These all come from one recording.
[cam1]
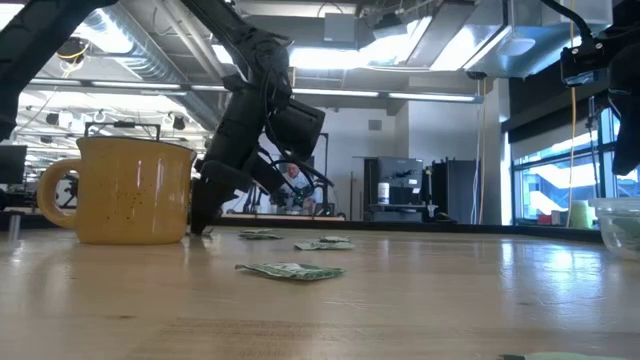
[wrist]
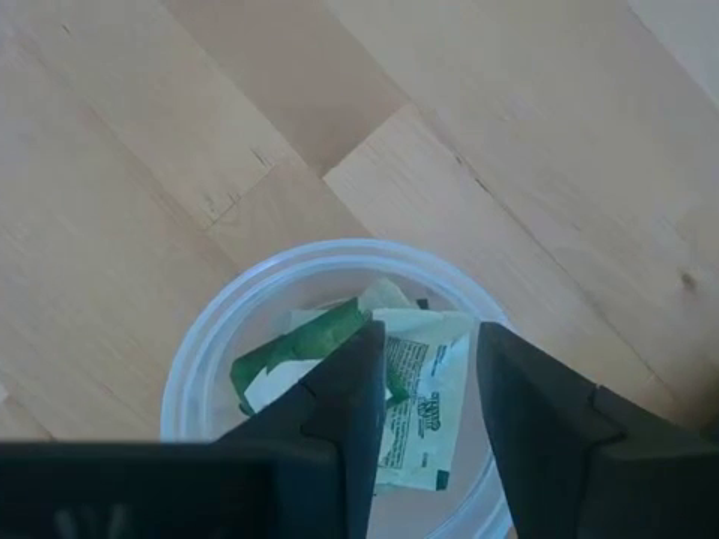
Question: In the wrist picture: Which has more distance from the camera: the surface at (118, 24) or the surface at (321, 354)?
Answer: The surface at (118, 24).

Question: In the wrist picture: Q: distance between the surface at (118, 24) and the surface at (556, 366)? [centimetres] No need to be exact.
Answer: 20 cm.

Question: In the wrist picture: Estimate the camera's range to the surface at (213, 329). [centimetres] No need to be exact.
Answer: 14 cm.

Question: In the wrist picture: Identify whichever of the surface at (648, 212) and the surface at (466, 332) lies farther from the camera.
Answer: The surface at (648, 212).

